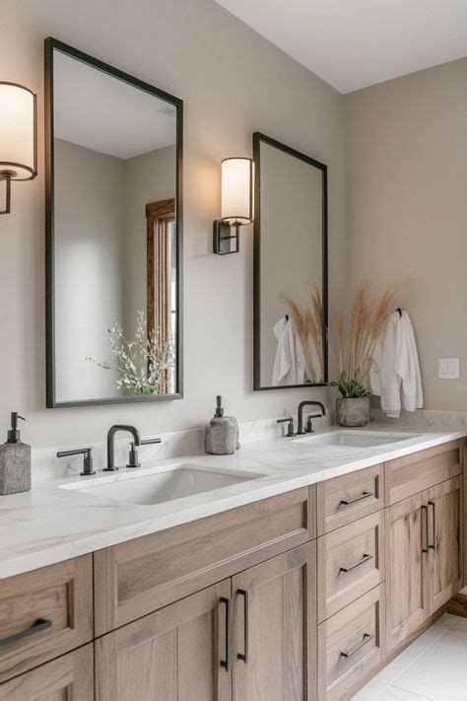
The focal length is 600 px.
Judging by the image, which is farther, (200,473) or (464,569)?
(464,569)

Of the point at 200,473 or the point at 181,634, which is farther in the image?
the point at 200,473

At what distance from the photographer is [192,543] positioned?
146 centimetres

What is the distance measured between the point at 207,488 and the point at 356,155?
2.17 meters

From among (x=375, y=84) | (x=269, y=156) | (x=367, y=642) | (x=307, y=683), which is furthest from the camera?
(x=375, y=84)

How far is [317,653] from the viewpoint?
1.91 meters

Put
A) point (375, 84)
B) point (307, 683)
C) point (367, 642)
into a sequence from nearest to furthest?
point (307, 683) < point (367, 642) < point (375, 84)

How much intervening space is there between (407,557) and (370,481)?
1.57ft

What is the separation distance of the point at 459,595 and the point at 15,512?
7.85ft

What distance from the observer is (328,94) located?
128 inches

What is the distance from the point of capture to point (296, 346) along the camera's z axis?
9.57ft

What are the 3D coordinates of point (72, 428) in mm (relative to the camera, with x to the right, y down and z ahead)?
(-505, 244, 1892)

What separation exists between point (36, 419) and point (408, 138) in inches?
95.4

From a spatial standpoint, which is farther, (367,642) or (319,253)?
(319,253)

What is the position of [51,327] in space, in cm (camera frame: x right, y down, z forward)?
(-55, -7, 182)

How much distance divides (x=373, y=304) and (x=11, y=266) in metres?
2.06

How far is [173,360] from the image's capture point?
2246mm

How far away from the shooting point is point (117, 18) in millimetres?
2080

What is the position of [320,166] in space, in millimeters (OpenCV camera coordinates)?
(451, -953, 3119)

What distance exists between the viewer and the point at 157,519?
1340mm

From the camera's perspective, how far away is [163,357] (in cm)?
220

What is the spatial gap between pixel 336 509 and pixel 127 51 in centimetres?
174

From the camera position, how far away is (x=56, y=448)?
1.83m
